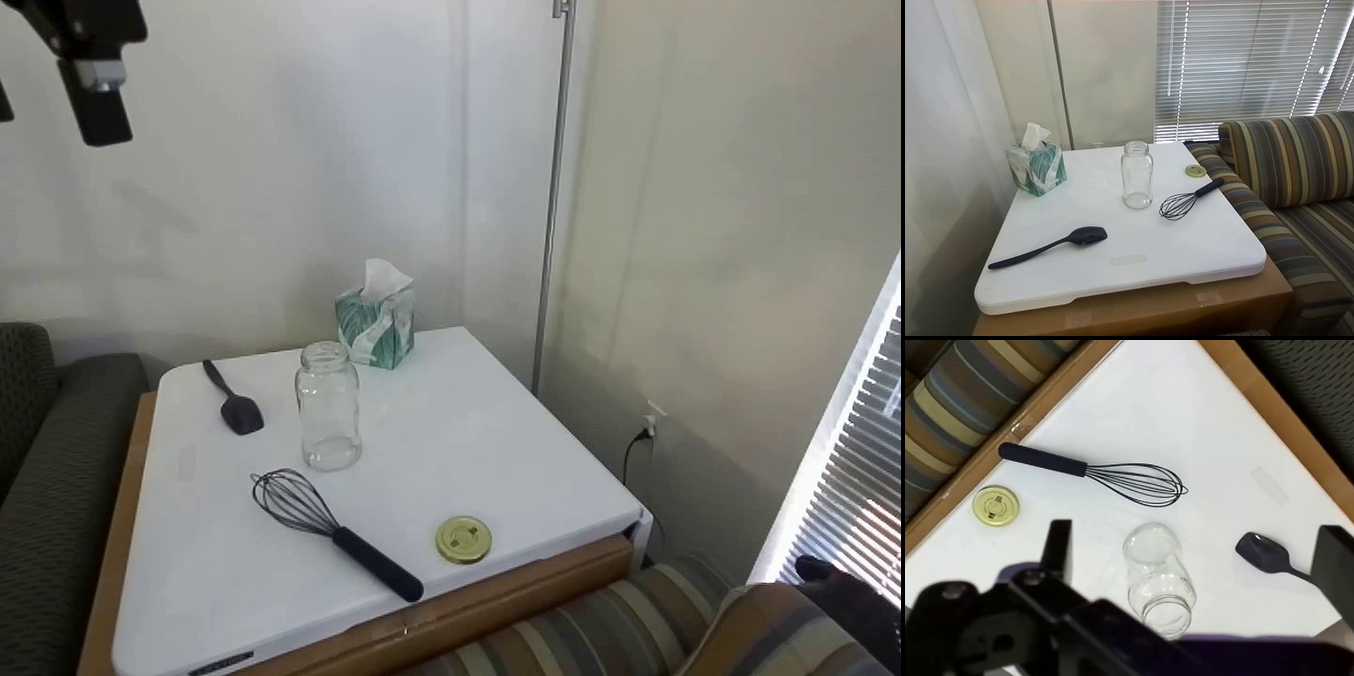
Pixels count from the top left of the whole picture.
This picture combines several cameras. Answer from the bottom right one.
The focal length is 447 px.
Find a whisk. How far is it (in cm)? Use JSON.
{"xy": [1072, 465], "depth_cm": 61.7}
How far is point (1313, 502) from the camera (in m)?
0.68
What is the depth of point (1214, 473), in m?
0.65
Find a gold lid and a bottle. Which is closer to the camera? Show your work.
Gold lid: at (995, 505), depth ≈ 66.0 cm
Bottle: at (1159, 579), depth ≈ 56.4 cm
Depths: 56.4 < 66.0
Closer to the camera: bottle
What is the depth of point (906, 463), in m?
0.70
